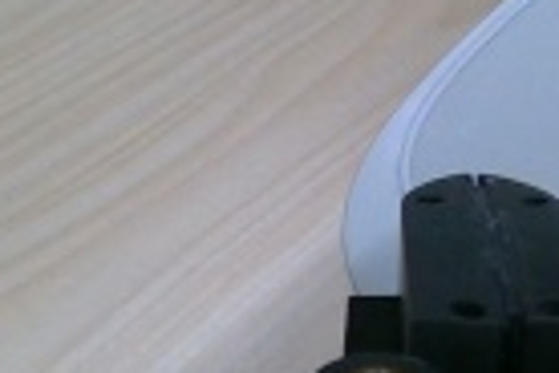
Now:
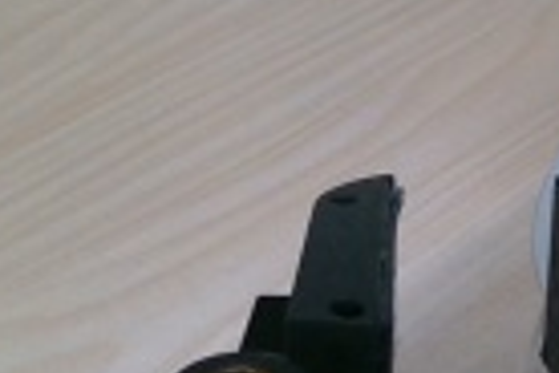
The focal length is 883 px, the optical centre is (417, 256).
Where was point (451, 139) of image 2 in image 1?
[307, 131]
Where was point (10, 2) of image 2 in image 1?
out of view
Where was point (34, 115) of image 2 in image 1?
out of view
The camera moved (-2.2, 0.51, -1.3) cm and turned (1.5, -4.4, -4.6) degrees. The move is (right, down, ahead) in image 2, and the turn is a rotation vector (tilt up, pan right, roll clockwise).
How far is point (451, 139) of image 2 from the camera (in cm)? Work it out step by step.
Match in image 1: (307, 131)
Lens distortion: small
Without the rotation = (307, 131) rotated by (-1.5, 4.4, 4.6) degrees = (385, 150)
Shift in x = 385 - 451 = -66 px
Pixels from centre = 385 - 417 = -32 px
Depth = (focal length * move right - pixels from centre * move ahead) / shift = (883 * (-2.2) - (-32) * (-1.3)) / (-66) = (-1942.6 - 41.6) / (-66) = -1984.2 / (-66) = 30.1 cm
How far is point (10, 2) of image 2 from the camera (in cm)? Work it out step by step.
Match in image 1: out of view, so can't triangulate
Depth: about 31.7 cm
